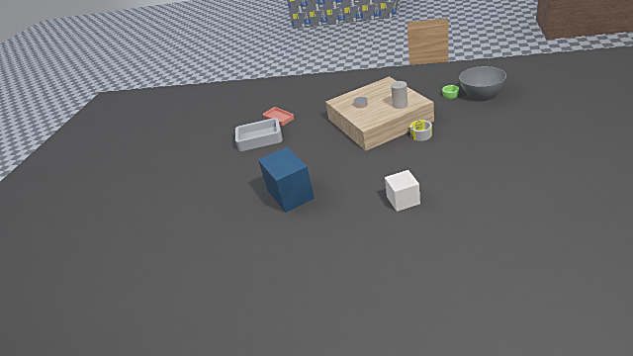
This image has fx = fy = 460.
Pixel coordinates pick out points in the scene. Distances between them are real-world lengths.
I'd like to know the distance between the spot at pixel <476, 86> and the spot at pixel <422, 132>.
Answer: 16 centimeters.
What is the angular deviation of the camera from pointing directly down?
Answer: 53 deg.
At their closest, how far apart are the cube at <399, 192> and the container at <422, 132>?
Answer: 15 centimeters.
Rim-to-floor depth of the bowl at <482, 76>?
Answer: 4 centimeters.
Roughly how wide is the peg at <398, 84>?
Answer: 3 centimeters.
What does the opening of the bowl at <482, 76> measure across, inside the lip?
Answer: 9 centimeters.
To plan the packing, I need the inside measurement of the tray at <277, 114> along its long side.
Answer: 7 centimeters.
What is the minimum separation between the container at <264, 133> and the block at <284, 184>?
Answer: 14 centimeters.
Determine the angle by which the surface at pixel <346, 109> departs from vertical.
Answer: 89 deg.
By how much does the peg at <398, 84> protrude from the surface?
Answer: 4 centimeters.
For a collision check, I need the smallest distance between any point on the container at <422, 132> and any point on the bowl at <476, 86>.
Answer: 13 centimeters.
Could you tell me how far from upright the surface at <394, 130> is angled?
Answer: 0 deg.
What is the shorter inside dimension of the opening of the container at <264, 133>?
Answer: 5 centimeters.
